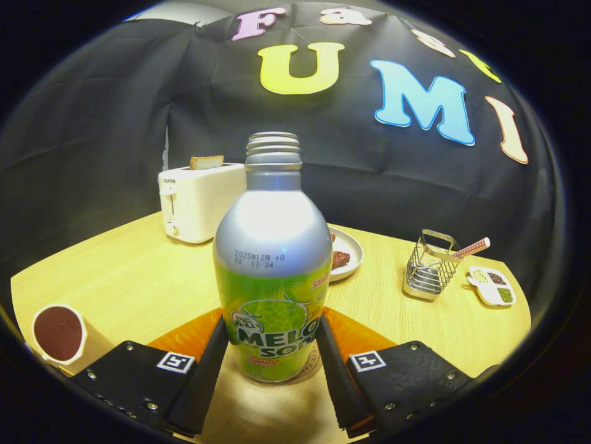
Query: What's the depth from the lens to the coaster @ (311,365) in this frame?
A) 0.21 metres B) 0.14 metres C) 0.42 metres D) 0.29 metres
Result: B
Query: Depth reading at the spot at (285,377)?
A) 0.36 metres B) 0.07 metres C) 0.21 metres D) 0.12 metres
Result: D
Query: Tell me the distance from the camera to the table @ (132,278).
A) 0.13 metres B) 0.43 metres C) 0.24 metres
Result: C
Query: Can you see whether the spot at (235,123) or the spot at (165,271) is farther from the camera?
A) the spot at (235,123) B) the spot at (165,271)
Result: A
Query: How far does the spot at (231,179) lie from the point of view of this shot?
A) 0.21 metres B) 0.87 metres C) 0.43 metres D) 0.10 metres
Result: C
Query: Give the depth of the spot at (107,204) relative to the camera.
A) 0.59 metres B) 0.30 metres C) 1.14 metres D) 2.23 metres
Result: A
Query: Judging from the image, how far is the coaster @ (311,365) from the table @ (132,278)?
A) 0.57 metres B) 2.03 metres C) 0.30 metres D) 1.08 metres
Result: C
